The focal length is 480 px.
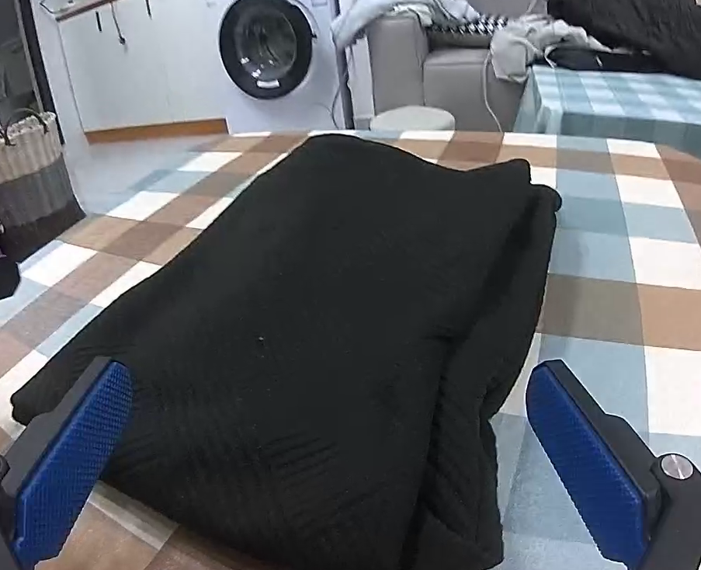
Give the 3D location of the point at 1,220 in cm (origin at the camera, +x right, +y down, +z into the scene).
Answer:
(-121.6, -19.2, 132.3)

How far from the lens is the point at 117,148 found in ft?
8.424

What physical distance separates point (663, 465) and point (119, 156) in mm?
2845

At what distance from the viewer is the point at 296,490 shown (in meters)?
0.173

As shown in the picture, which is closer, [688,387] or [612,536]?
[612,536]

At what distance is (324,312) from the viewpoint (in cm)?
27.5

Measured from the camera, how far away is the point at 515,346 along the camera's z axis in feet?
0.798

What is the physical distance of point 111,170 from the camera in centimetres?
222.6

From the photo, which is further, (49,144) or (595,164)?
(49,144)

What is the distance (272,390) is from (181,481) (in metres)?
0.064

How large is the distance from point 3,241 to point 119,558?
1.654 metres

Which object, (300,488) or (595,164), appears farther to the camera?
(595,164)

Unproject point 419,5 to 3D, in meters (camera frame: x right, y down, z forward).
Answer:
(0.287, -1.088, 1.625)

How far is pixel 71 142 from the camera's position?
105.19 inches

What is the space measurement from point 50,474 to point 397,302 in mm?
222

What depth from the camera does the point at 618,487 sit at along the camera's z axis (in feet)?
0.233

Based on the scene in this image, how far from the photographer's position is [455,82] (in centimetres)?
170.2

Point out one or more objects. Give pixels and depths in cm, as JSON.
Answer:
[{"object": "folded black knit garment", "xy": [307, 342], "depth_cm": 25.5}]
